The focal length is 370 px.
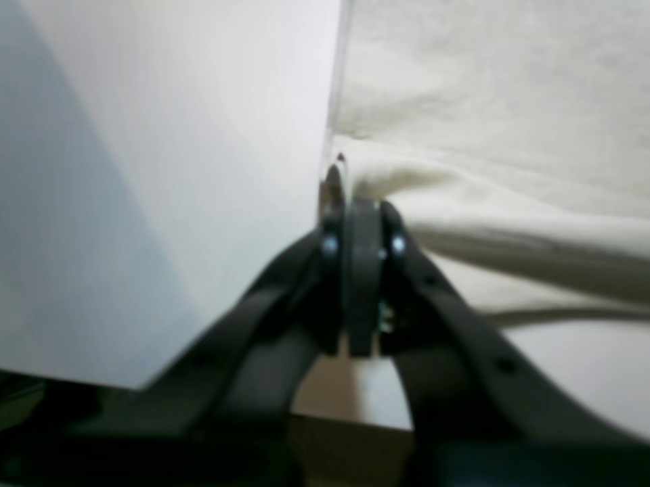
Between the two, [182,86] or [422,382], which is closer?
[422,382]

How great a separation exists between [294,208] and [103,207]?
8.7 cm

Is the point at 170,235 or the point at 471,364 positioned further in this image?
the point at 170,235

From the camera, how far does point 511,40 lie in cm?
16.6

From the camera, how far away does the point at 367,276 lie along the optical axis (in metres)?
0.095

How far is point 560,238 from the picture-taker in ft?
0.472

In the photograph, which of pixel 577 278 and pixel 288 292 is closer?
pixel 288 292

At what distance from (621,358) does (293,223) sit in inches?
6.35

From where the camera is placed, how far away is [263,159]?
6.70 inches

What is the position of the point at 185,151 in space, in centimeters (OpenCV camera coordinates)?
(-6.3, -4.2, 17.3)

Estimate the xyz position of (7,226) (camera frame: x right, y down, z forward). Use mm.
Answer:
(-144, -8, 177)

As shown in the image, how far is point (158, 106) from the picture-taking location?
0.175 m

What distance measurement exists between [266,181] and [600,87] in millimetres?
161

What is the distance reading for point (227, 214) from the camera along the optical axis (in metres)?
0.170

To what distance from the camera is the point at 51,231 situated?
0.176m

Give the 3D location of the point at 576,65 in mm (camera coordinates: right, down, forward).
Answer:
(118, -84, 163)

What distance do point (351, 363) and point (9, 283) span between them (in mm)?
158

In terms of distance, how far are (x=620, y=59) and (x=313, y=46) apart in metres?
0.144

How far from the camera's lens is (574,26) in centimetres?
16.3

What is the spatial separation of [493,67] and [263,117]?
11.0 cm

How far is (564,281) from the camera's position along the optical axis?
15.1 centimetres
